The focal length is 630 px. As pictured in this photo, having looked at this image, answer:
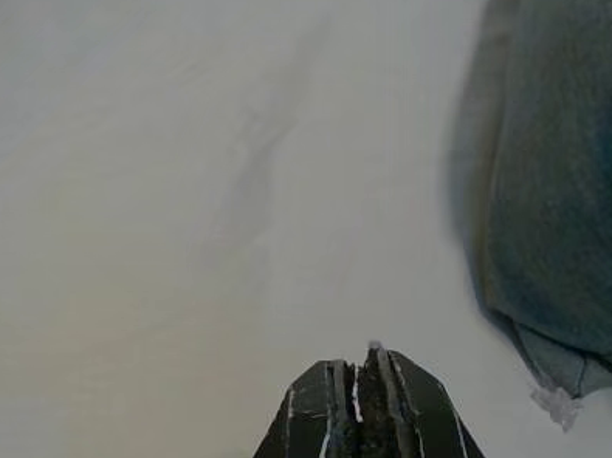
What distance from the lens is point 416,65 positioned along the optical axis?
0.351 meters

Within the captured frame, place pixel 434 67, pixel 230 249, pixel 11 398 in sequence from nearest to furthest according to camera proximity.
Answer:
1. pixel 11 398
2. pixel 230 249
3. pixel 434 67

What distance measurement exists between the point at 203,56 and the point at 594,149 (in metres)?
0.213

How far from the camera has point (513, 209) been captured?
264mm

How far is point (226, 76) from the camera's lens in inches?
13.61

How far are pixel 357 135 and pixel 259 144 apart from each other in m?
0.048

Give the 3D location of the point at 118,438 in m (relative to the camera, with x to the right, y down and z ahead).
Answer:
(-0.067, 0.076, 0.220)

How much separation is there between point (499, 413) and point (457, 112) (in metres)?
0.159

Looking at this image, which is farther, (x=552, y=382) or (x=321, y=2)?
(x=321, y=2)

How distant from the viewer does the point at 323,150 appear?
0.310 meters

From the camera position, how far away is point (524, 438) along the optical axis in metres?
0.224

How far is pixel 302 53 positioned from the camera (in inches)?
14.11

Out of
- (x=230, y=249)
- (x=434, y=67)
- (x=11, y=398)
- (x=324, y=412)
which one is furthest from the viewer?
(x=434, y=67)

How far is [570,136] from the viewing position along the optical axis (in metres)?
0.245

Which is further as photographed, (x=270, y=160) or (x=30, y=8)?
(x=30, y=8)

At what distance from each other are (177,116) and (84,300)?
4.50 inches

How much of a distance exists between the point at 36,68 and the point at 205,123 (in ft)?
0.357

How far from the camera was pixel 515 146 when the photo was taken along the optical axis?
0.928 feet

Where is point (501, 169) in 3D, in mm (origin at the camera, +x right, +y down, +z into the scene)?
(86, -26, 288)

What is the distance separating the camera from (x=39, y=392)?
22.9 centimetres

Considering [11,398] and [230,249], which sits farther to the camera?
[230,249]

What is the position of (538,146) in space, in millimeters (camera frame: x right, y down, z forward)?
(93, -33, 263)

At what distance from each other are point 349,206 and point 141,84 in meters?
0.138
